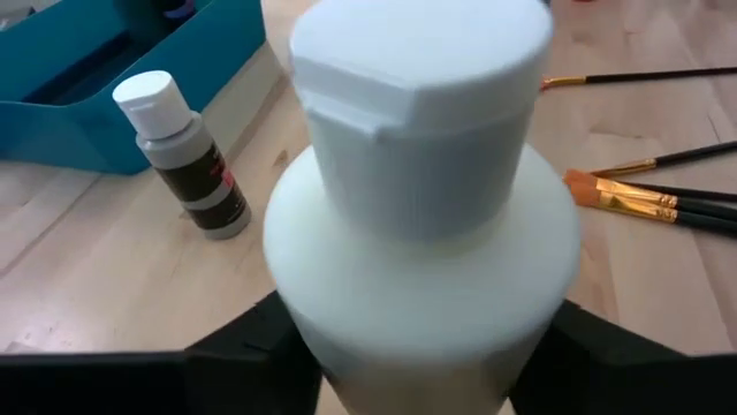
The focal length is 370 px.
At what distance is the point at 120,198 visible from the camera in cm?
27.0

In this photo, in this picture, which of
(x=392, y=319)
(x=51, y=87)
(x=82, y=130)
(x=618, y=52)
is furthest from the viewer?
(x=51, y=87)

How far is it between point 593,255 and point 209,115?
1.028 feet

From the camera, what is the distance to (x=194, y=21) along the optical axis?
0.303 metres

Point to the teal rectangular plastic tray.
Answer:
(115, 80)

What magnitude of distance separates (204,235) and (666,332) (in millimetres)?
254

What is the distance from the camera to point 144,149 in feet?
0.609

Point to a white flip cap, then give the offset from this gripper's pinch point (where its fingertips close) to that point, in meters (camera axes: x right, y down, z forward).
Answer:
[420,219], offset (-0.003, -0.018, -0.059)

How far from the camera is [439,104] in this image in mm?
39

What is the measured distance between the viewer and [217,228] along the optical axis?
0.226 m

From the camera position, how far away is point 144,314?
8.07 inches

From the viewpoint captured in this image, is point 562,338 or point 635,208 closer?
point 562,338

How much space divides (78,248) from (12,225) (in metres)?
0.070

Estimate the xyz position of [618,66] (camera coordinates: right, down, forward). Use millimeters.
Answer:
(207, -121, 309)

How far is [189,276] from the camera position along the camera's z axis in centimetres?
21.9

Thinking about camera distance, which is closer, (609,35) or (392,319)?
(392,319)

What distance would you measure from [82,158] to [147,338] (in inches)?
6.57

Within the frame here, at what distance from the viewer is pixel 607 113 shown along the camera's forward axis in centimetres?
27.1

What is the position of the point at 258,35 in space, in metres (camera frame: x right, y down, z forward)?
(-0.122, -0.189, 0.400)
